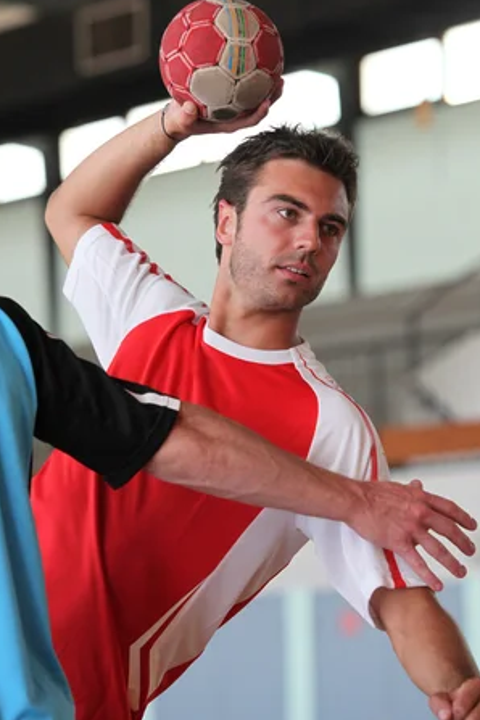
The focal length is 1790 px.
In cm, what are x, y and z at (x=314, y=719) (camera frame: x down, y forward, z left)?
(209, 1046, -43)

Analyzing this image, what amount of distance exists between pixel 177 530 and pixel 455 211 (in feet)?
33.7

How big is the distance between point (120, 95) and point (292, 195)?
36.0 feet

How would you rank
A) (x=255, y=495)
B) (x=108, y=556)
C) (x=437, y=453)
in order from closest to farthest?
(x=255, y=495) → (x=108, y=556) → (x=437, y=453)

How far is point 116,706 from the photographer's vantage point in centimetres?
283

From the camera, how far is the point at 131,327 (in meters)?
3.04

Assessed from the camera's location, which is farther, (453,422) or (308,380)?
(453,422)

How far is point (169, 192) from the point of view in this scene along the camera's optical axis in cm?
1412

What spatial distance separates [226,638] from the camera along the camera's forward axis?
1099 cm

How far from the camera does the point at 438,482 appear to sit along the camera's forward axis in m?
10.3

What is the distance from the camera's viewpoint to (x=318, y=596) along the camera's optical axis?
10622 millimetres

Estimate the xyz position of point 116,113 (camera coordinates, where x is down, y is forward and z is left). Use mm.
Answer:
(-1925, 13957, 963)

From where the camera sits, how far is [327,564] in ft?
8.95

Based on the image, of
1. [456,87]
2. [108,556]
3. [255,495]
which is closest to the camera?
[255,495]

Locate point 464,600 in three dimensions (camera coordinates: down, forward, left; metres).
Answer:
(1.34, 10.03, -1.25)

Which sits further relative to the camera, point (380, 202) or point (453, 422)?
point (380, 202)

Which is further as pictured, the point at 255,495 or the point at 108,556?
the point at 108,556

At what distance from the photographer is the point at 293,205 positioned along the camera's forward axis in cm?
292

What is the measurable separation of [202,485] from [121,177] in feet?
4.12

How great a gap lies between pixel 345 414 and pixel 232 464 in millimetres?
792

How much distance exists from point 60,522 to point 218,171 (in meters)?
0.75

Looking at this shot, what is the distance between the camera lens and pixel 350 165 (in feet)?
9.79

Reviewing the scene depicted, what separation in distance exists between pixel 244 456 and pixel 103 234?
1225 mm
